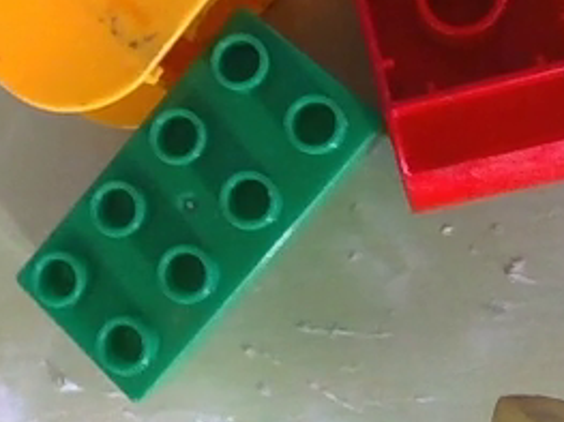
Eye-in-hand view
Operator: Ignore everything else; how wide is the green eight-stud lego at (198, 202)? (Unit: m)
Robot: 0.031 metres
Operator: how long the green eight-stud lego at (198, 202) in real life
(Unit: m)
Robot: 0.063 metres
